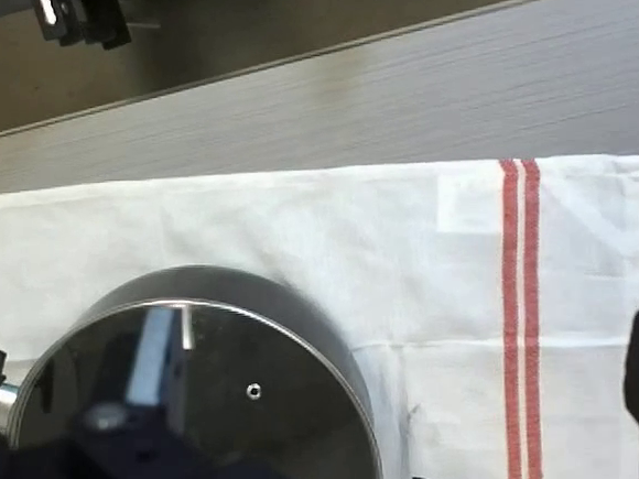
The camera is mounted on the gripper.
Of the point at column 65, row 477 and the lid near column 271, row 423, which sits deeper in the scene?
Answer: Probably the lid near column 271, row 423.
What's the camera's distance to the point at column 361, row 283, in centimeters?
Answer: I'd say 59.3cm.
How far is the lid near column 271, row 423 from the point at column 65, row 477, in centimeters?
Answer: Around 39.3cm, point to point.
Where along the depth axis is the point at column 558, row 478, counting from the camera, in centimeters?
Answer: That's 61.5cm.
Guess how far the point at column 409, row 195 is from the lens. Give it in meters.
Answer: It's 0.572m away.
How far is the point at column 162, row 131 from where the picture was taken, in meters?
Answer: Looks like 0.575m.
